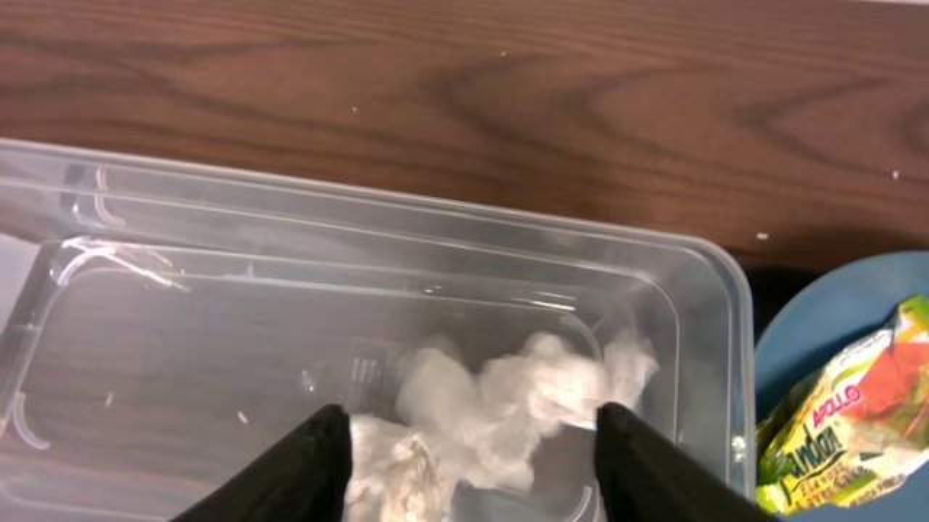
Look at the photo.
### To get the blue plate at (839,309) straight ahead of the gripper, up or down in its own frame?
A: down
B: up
A

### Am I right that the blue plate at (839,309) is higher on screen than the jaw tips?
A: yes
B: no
A

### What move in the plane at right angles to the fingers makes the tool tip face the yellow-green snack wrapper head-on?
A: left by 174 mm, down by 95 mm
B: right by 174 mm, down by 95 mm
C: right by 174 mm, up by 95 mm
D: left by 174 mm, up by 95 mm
B

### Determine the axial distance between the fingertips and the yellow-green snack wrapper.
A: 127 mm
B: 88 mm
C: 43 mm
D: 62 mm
B

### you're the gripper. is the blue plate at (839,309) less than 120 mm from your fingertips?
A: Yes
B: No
B

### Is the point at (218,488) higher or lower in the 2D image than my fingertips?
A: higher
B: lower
B

